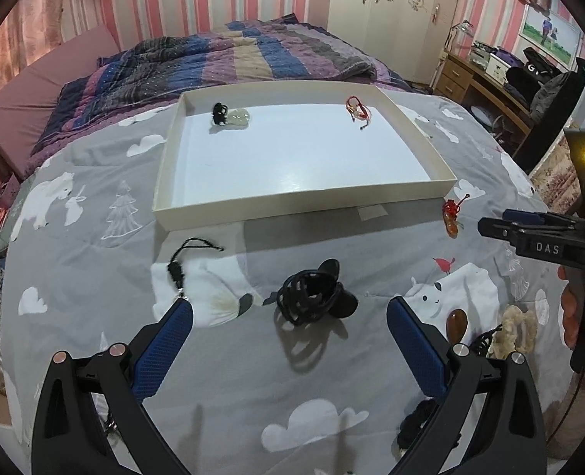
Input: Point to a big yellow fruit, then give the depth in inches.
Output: Big yellow fruit not visible.
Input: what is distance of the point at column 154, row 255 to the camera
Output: About 7.7 inches.
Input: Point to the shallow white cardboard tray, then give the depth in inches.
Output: column 298, row 158, 10.6 inches
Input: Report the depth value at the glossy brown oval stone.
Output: About 6.8 inches.
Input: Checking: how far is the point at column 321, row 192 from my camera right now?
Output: About 8.1 inches.
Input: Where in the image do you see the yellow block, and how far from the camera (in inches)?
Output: Yellow block not found.
